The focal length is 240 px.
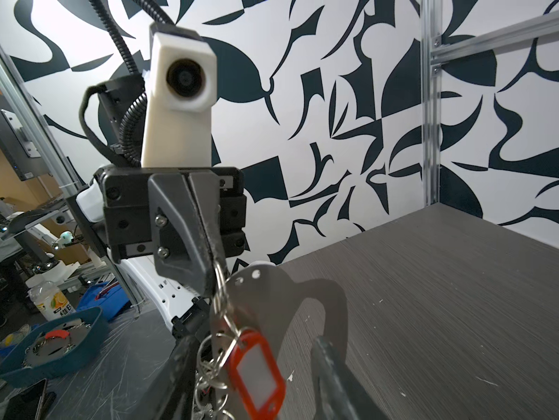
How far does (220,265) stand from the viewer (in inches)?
4.13

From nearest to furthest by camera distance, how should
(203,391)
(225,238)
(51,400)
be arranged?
(203,391), (225,238), (51,400)

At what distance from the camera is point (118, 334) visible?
618mm

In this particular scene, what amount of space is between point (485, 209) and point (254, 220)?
0.652m

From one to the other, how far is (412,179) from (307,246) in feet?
1.351

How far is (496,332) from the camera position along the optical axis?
0.434 meters

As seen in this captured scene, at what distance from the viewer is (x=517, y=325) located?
0.438 metres

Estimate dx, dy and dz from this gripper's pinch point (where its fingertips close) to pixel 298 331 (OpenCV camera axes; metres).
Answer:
(0.049, 0.195, 0.418)

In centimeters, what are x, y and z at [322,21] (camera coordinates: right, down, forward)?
(10.6, -44.8, 61.6)

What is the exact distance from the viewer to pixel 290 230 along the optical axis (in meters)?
0.790

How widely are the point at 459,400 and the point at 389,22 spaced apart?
78.0 cm

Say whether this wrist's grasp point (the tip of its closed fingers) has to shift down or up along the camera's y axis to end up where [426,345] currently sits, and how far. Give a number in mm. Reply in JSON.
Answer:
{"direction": "down", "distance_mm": 169}

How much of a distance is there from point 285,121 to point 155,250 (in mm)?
589

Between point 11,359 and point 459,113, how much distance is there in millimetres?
1358

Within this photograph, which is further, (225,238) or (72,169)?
(72,169)

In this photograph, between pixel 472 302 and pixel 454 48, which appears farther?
pixel 454 48

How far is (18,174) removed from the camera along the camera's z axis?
47.5 cm

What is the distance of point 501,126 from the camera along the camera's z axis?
0.622 metres

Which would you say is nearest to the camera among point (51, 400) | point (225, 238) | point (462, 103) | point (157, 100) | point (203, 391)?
point (203, 391)

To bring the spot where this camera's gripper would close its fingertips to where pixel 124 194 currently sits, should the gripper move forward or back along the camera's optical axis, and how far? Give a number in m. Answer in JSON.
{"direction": "forward", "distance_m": 0.045}

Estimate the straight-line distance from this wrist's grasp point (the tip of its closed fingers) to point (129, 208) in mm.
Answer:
115

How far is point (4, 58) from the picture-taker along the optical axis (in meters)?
0.460

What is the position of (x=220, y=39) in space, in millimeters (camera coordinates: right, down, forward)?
(-146, -389, 564)

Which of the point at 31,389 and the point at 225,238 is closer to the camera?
the point at 225,238

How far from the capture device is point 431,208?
2.619 feet

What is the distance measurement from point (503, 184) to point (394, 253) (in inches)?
12.02

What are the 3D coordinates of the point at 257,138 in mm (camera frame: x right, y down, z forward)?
(-67, -189, 663)
